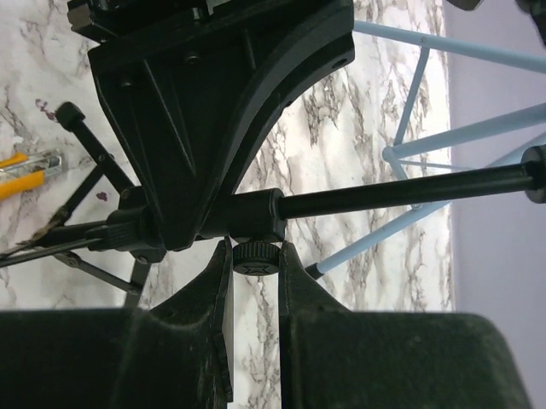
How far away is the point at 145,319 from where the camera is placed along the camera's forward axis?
0.135 ft

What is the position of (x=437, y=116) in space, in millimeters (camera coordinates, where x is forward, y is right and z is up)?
(617, 300, 169)

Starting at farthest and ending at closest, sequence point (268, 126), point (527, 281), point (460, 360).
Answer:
point (527, 281) → point (268, 126) → point (460, 360)

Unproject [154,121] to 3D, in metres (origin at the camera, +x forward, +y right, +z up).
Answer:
(0.137, -0.050, 0.035)

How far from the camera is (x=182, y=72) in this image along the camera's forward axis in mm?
130

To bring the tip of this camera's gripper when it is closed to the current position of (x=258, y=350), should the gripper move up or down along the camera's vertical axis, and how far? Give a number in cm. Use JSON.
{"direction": "down", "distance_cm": 14.0}

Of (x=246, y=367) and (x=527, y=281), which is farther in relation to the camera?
(x=527, y=281)

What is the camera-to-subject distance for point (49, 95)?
0.283 m

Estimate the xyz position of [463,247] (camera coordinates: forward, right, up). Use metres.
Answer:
(0.600, 0.340, -0.073)

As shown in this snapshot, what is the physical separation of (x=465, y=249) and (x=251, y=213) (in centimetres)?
58.2

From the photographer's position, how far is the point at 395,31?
1.300 ft

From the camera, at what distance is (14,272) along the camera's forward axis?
25.9 centimetres

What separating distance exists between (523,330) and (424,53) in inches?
17.37

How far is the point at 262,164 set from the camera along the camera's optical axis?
1.296ft

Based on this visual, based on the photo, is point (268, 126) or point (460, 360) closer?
point (460, 360)

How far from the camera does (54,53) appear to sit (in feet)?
0.945

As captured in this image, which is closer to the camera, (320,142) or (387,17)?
(320,142)

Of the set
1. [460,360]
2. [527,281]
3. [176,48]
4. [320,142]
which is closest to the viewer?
[460,360]

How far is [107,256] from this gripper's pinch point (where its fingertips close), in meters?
0.207

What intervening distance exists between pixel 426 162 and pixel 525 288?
0.818ft

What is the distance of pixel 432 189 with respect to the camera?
121 millimetres

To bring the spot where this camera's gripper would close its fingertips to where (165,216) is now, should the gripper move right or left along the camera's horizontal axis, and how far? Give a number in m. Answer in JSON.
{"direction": "left", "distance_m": 0.043}

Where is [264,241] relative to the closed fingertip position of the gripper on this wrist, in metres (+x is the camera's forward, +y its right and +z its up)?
(-0.010, 0.001, 0.005)

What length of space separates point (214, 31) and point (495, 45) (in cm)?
66.8

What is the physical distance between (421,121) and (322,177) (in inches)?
10.45

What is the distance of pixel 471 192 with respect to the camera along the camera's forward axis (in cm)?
11.8

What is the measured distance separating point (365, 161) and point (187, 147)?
39.8 centimetres
